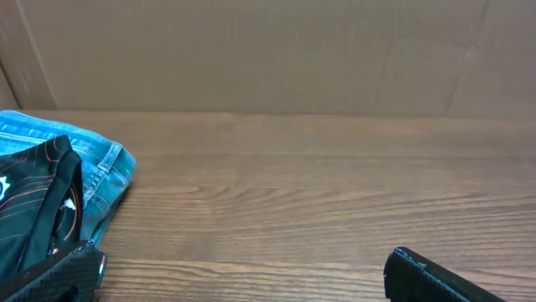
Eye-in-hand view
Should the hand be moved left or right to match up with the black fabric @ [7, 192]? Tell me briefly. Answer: Confirmed: left.
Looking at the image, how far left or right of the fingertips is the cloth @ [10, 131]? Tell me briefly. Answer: Just about 26.0 cm left.
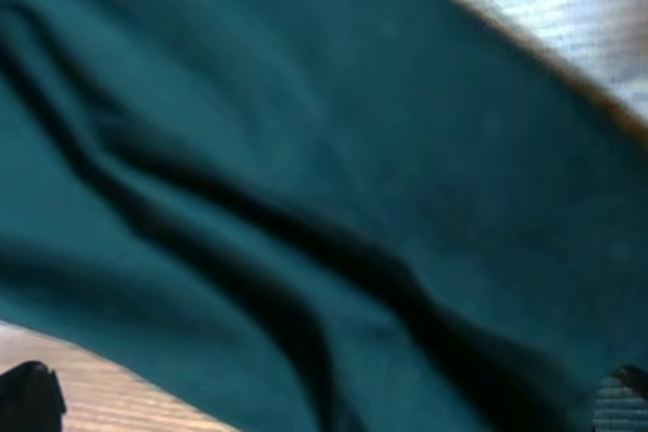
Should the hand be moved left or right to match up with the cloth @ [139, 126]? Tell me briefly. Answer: Confirmed: left.
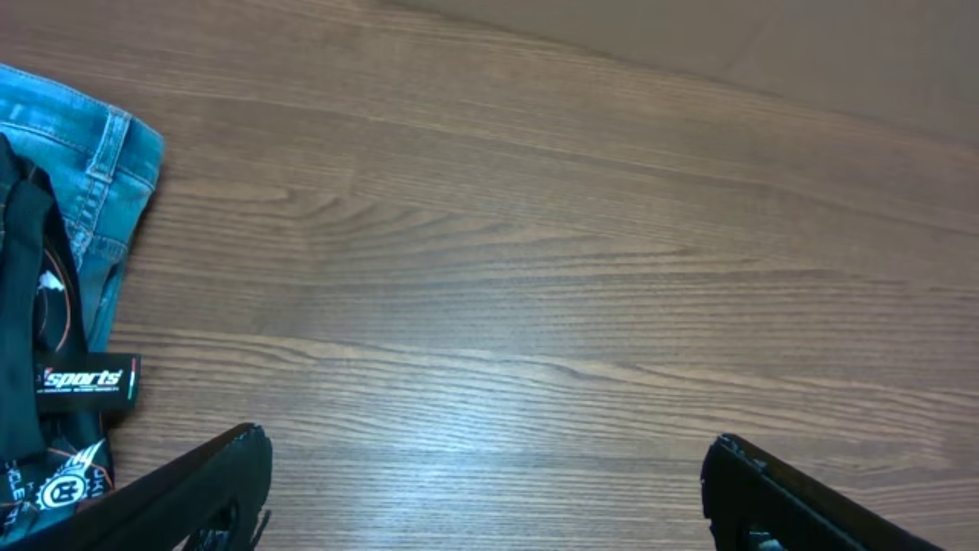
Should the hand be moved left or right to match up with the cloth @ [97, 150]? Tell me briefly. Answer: Confirmed: left.
